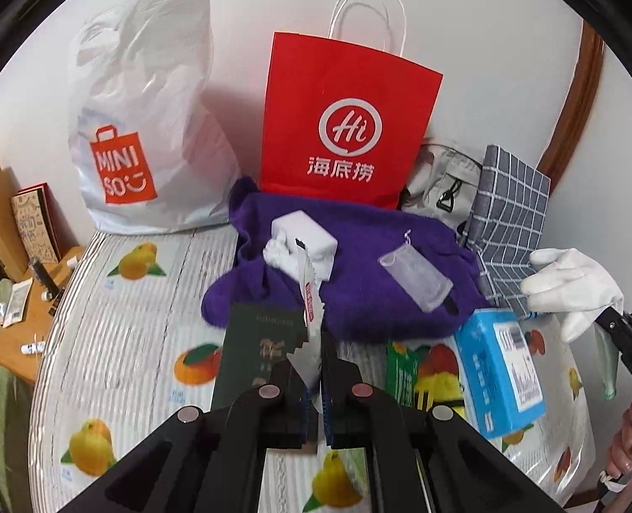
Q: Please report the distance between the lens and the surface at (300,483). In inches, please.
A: 6.4 inches.
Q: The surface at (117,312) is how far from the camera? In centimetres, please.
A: 23.4 centimetres.
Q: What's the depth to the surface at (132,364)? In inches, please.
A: 8.0 inches.
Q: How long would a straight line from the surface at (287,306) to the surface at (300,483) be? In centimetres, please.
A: 18.3 centimetres.
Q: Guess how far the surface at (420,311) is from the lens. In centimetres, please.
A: 31.6 centimetres.
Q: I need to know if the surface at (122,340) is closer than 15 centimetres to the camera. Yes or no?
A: No.
